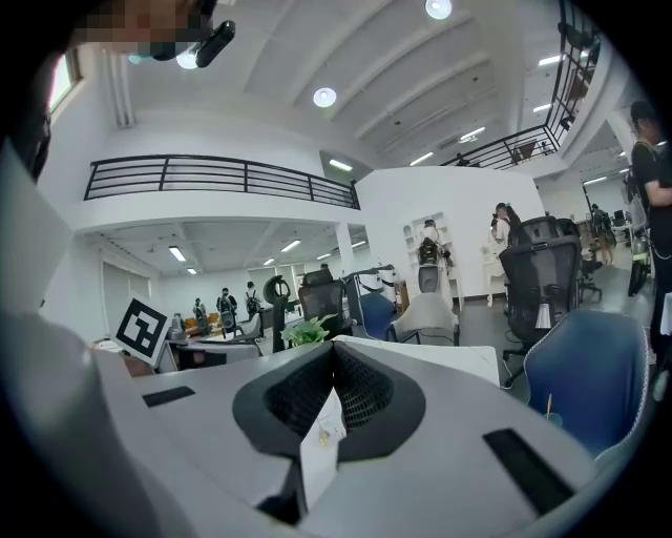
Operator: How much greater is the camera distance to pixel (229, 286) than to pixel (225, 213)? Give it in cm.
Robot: around 355 cm
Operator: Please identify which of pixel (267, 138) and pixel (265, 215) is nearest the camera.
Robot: pixel (265, 215)
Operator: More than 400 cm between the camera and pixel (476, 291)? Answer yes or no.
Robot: no
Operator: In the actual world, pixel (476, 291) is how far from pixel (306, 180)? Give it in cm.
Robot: around 442 cm
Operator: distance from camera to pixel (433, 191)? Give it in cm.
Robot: around 286 cm
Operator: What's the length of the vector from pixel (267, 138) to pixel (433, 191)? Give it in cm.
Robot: around 399 cm
